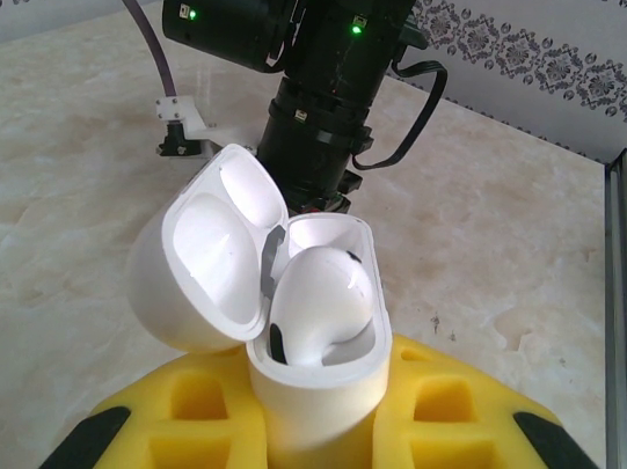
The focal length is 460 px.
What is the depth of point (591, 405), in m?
0.32
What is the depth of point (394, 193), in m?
0.46
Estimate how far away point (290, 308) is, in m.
0.07
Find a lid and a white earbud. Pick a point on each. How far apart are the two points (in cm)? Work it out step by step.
Lid: at (204, 261), depth ≈ 6.5 cm
White earbud: at (322, 300), depth ≈ 6.4 cm
Difference in the image plane ≈ 1.8 cm
Depth difference = 6.5 − 6.4 = 0.1 cm
Total distance = √(difference in the image plane² + depth difference²) = √(1.8² + 0.1²) = 1.8 cm
